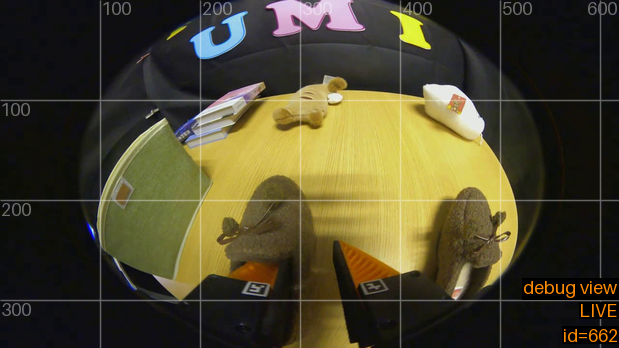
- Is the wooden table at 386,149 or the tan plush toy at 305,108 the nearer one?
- The wooden table.
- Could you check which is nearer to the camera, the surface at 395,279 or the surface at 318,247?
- The surface at 395,279.
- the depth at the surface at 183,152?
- 194 millimeters.
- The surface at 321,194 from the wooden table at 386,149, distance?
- 157 millimeters.
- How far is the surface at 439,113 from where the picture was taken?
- 257 millimeters.
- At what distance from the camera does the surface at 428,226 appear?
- 158 millimeters.
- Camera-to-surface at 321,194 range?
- 222 millimeters.
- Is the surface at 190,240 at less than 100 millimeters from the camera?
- Nope.
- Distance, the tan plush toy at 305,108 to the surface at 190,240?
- 374 millimeters.
